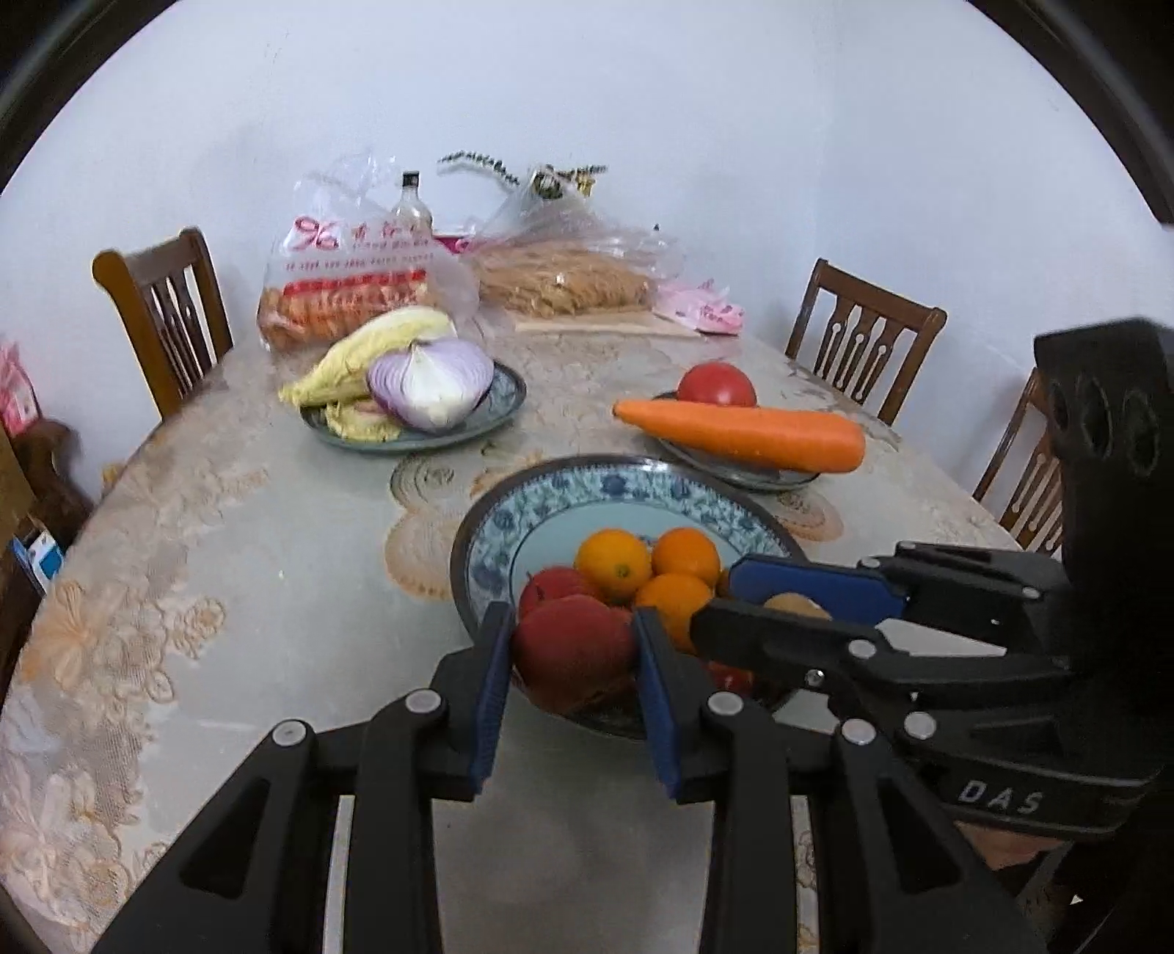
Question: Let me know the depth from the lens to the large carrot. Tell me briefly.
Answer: About 11 inches from the camera.

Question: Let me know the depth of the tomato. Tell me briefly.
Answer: About 12 inches from the camera.

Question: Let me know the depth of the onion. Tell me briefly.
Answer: About 11 inches from the camera.

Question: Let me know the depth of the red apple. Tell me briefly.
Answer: About 4 inches from the camera.

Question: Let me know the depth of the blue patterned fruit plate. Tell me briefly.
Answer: About 10 inches from the camera.

